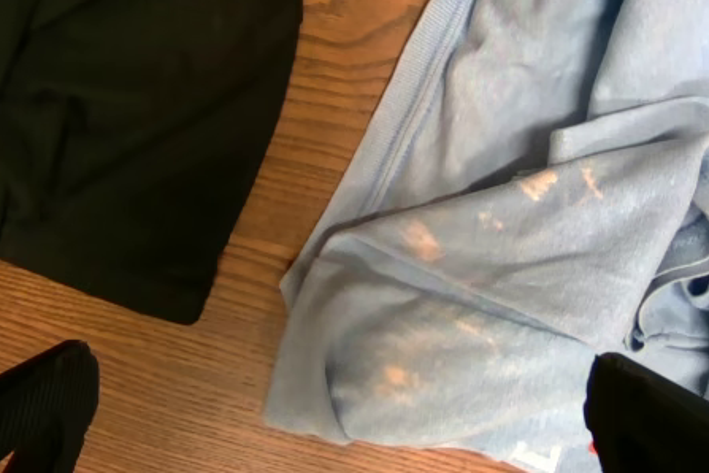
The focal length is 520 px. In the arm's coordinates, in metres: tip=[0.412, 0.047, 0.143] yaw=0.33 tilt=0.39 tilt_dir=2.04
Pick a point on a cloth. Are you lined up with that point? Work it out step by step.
Cloth: pixel (592, 200)
Going straight down, the gripper lands at: (360, 245)
Error right in the image ≈ 0.087 m
Error up in the image ≈ 0.023 m
Image right, in the arm's axes = (cos(yaw), sin(yaw)) = (cos(0.33), sin(0.33)) = (0.946, 0.324)
Image up, in the arm's axes = (-sin(yaw), cos(yaw)) = (-0.324, 0.946)
Move = error right × image right + error up × image up = 0.087 × (0.946, 0.324) + 0.023 × (-0.324, 0.946) = (0.075, 0.050) m
Target = tip + move = (0.412, 0.047) + (0.075, 0.050) = (0.487, 0.097) m
Distance to move = √(0.075² + 0.050²) = 0.090 m
Lined up (within 0.02 m)? 0.090 ≥ 0.02, so no
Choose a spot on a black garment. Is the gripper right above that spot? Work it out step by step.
Black garment: pixel (67, 34)
Going straight down, the gripper lands at: (360, 245)
Error right in the image ≈ -0.135 m
Error up in the image ≈ 0.092 m
Image right, in the arm's axes = (cos(yaw), sin(yaw)) = (cos(0.33), sin(0.33)) = (0.946, 0.324)
Image up, in the arm's axes = (-sin(yaw), cos(yaw)) = (-0.324, 0.946)
Move = error right × image right + error up × image up = -0.135 × (0.946, 0.324) + 0.092 × (-0.324, 0.946) = (-0.158, 0.043) m
Target = tip + move = (0.412, 0.047) + (-0.158, 0.043) = (0.254, 0.090) m
Distance to move = √((-0.158)² + 0.043²) = 0.164 m
Lined up (within 0.02 m)? 0.164 ≥ 0.02, so no
